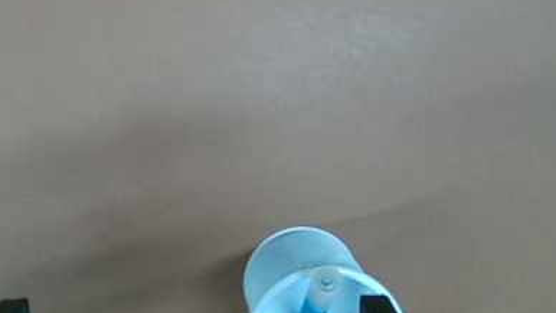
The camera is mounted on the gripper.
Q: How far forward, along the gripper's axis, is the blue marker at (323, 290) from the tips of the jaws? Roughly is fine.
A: Roughly 13cm
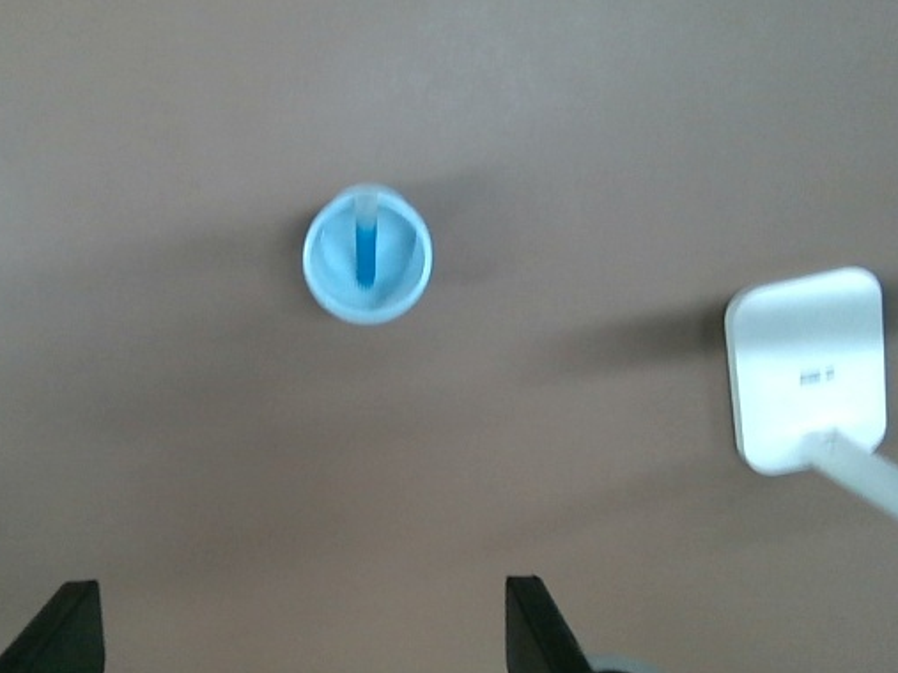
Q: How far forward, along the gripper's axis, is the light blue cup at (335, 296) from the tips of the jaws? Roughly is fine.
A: Roughly 36cm
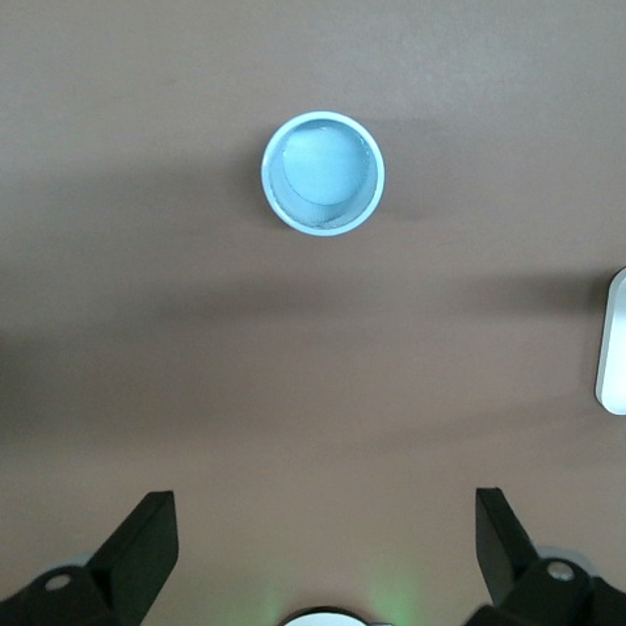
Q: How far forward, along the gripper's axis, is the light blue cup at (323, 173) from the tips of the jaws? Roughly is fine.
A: Roughly 31cm
